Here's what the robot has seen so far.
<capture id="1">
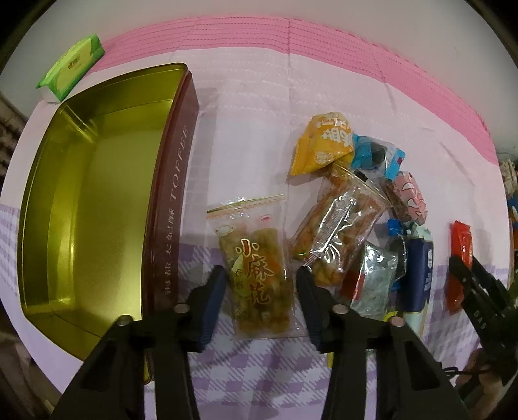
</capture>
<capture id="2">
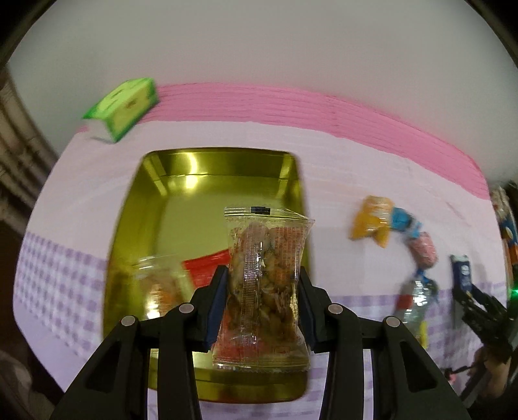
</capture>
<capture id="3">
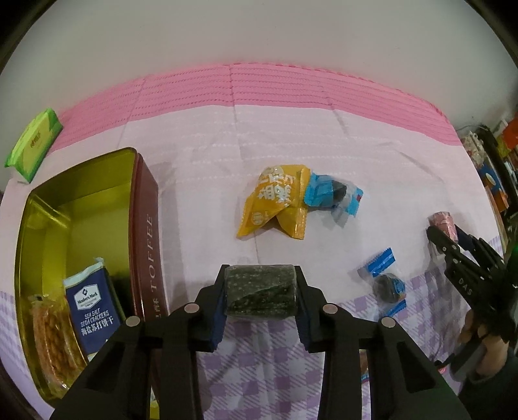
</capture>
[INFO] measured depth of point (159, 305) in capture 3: 122 millimeters
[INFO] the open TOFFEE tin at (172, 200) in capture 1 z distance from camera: 122 millimeters
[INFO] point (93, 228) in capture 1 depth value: 136 millimeters
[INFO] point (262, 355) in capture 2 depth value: 88 millimeters
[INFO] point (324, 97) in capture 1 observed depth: 171 millimeters
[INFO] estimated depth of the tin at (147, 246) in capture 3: 129 millimeters
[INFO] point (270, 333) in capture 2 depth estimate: 93 millimeters
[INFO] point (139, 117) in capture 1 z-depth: 157 millimeters
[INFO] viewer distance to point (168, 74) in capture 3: 264 millimeters
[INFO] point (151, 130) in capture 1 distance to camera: 154 millimeters
